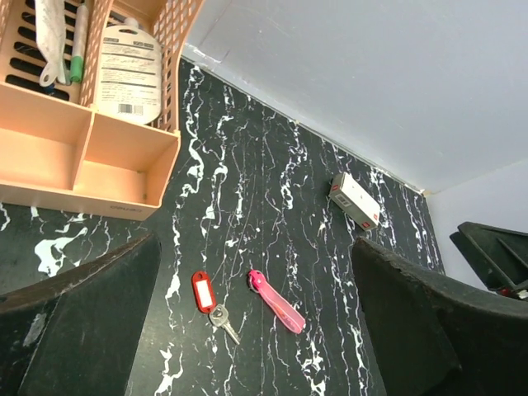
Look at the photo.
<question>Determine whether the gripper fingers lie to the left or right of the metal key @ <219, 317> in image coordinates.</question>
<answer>right</answer>
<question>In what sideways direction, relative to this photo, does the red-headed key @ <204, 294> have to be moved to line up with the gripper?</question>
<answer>right</answer>
